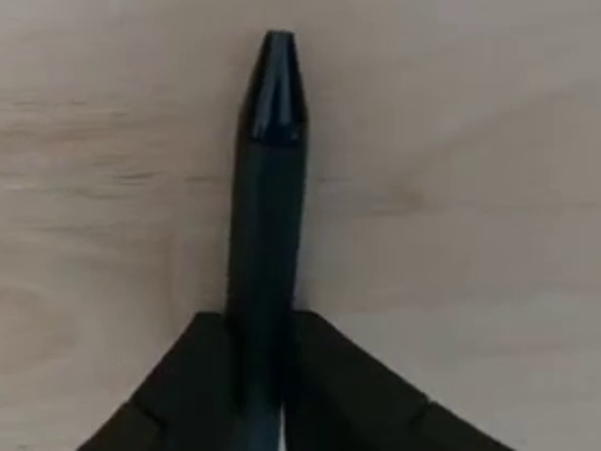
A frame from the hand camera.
Depth reading at pixel column 545, row 327?
a) 11.8 centimetres
b) 6.2 centimetres
a
Give me the range from the camera to pixel column 9, row 417.
a) 5.1 centimetres
b) 11.1 centimetres
b
depth from camera for pixel column 595, row 131
a) 10.9 centimetres
b) 6.7 centimetres
c) 4.2 centimetres
a
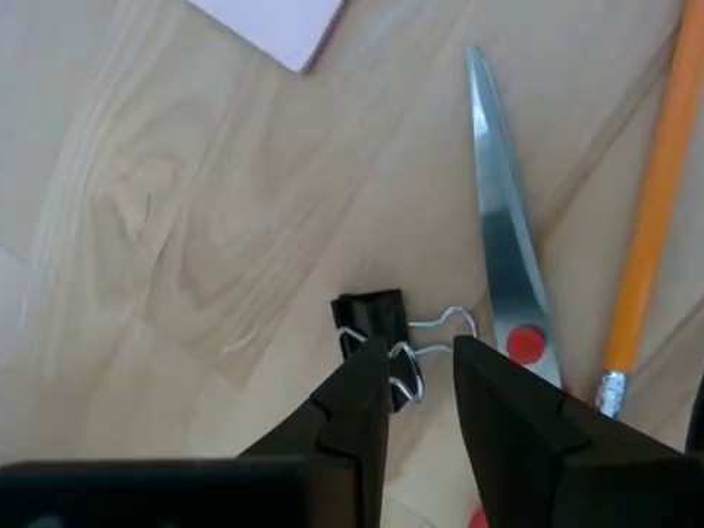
Depth reading at the black binder clip at pixel column 371, row 317?
a) 7.1 centimetres
b) 14.3 centimetres
b
Give me the range from the camera to the red-handled scissors at pixel column 508, row 264.
a) 13.2 centimetres
b) 46.1 centimetres
c) 24.7 centimetres
a
depth from camera for the orange pencil at pixel column 654, row 191
a) 78.2 centimetres
b) 41.6 centimetres
c) 11.8 centimetres
d) 22.1 centimetres
c
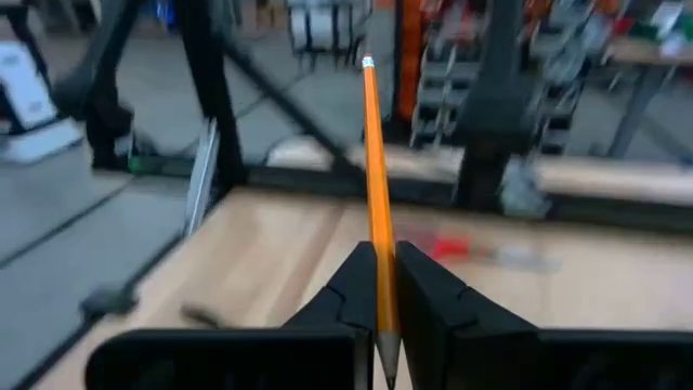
Depth reading at pixel column 531, row 181?
a) 16.6 centimetres
b) 27.4 centimetres
c) 45.1 centimetres
d) 74.2 centimetres
c
Give me the range from the camera to pixel column 533, row 35.
a) 168.1 centimetres
b) 86.3 centimetres
a
depth from camera for pixel column 549, row 92
a) 177.3 centimetres
b) 47.0 centimetres
c) 91.2 centimetres
a
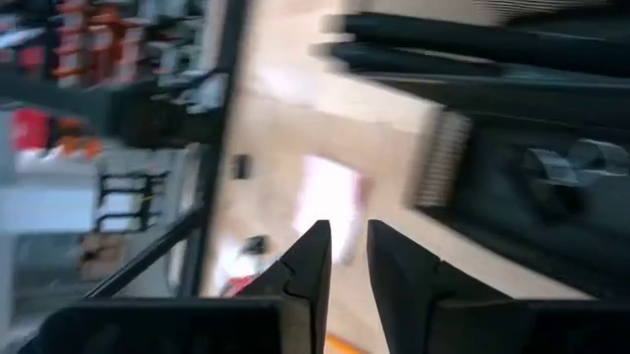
Depth reading at the organizer at pixel column 533, row 187?
a) 55.2 centimetres
b) 14.9 centimetres
c) 28.7 centimetres
d) 7.7 centimetres
b
Give me the range from the camera to pixel column 379, row 60.
a) 11.4 centimetres
b) 2.9 centimetres
c) 4.6 centimetres
d) 7.2 centimetres
a
depth from camera for pixel column 569, row 183
a) 6.8 centimetres
b) 13.8 centimetres
b
